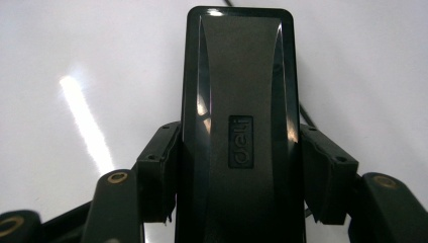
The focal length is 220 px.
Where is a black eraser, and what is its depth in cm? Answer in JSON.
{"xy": [241, 125], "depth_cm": 7.8}
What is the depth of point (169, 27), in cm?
13.1
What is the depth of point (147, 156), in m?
0.064
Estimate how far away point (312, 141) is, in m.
0.074
